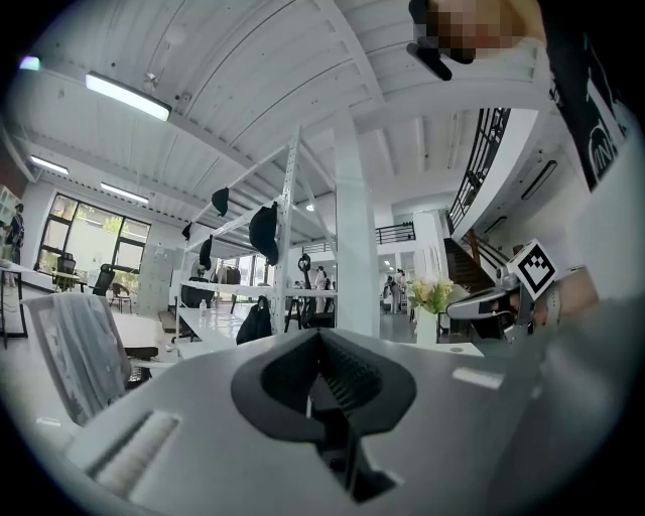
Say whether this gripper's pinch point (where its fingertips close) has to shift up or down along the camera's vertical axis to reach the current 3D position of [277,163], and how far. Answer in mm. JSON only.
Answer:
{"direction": "up", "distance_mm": 700}

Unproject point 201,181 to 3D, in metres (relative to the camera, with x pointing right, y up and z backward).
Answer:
(-2.294, 1.447, -2.384)

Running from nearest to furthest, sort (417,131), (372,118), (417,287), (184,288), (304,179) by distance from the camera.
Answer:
(417,287), (304,179), (372,118), (184,288), (417,131)

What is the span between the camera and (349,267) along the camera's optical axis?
0.91 m

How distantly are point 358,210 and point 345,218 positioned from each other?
0.336 feet

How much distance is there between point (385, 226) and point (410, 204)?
4.745ft

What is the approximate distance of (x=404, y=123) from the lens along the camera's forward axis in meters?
3.23

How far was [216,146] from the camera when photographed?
5.086 feet

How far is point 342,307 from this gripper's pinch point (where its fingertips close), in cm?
82.1

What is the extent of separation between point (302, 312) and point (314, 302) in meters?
0.19

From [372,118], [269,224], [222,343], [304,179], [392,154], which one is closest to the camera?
[269,224]

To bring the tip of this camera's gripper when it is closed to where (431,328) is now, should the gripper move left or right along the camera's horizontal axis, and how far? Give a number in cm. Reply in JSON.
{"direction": "right", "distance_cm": 41.9}

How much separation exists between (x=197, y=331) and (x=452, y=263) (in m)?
3.48

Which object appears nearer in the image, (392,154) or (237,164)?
(237,164)

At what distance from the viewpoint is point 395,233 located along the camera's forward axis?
603.1cm

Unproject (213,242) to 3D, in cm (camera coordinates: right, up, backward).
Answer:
(-106.2, 13.2, -136.5)

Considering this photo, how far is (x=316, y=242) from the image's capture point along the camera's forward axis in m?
1.27

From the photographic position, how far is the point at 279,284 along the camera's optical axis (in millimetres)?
572

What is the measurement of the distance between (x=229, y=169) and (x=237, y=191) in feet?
4.98

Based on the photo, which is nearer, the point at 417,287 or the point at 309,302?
the point at 417,287

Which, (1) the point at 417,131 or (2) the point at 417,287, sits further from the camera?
(1) the point at 417,131

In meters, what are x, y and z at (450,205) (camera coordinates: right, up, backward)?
(5.419, 2.049, -4.855)

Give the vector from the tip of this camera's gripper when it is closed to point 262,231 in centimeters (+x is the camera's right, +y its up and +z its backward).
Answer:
(-22.5, 14.8, -46.2)

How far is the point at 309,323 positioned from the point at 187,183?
3466 mm

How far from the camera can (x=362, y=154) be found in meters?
1.10

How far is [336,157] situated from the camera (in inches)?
46.10

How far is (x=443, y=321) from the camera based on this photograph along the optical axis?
1947 millimetres
